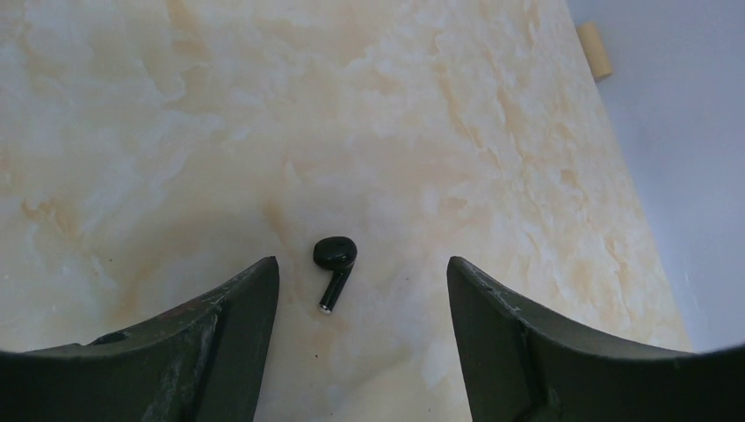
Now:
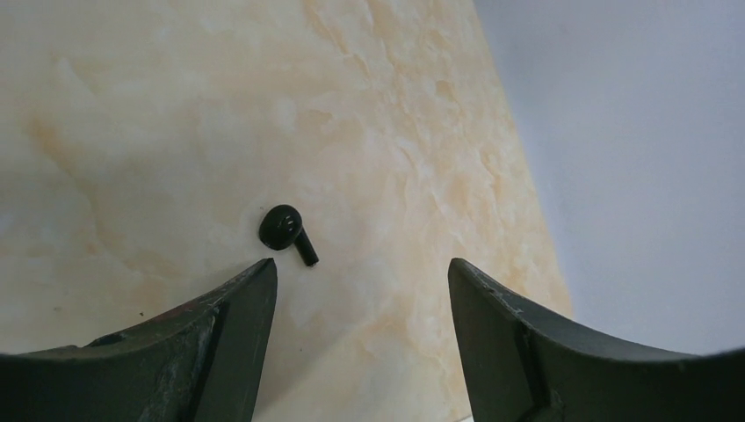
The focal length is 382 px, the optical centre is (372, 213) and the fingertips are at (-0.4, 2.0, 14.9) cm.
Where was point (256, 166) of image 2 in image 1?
[405, 243]
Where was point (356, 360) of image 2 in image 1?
out of view
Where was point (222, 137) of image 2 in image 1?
[383, 219]
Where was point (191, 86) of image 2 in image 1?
[365, 179]
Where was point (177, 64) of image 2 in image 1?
[357, 163]
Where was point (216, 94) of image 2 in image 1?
[381, 185]
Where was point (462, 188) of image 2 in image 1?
[585, 273]
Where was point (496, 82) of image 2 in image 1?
[622, 168]
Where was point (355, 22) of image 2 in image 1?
[490, 121]
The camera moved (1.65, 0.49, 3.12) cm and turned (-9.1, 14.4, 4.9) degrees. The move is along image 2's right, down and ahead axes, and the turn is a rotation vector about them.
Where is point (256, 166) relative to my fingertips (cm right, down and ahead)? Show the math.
Match in image 1: (405, 243)
Lens distortion: small
Corrected for the turn = (405, 243) rotated by (9.1, -14.4, -4.9) degrees = (308, 183)
Parallax in x = 308 − 256 = 52 px
Pixels from centre = 308 − 372 = -64 px
Depth = (focal length × move right − pixels from centre × move ahead) / parallax = (382 × 1.65 − (-64) × 3.12) / 52 = (630.3 − (-199.68)) / 52 = 829.98 / 52 = 16.0 cm
Right of the camera = (x − centre x) × depth / focal length = (256 − 372) × 16.0 / 382 = -4.9 cm
Down from the camera = (y − centre y) × depth / focal length = (166 − 213) × 16.0 / 382 = -2.0 cm
Offset = (right, down, depth) − fingertips = (-4.9, -2.0, 16.0) − (-0.4, 2.0, 14.9) = (-4.5, -4.0, 1.1) cm
Would the fingertips close on that exact spot? no
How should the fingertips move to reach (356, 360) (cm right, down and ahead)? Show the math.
Match in image 1: out of view, so can't triangulate
Depth by eye ≈ 17.6 cm
Right of the camera = (x − centre x) × depth / focal length = (356 − 372) × 17.6 / 382 = -0.7 cm
Down from the camera = (y − centre y) × depth / focal length = (360 − 213) × 17.6 / 382 = 6.8 cm
Offset = (right, down, depth) − fingertips = (-0.7, 6.8, 17.6) − (-0.4, 2.0, 14.9) = (-0.3, 4.8, 2.7) cm
Would the fingertips close on that exact spot? no
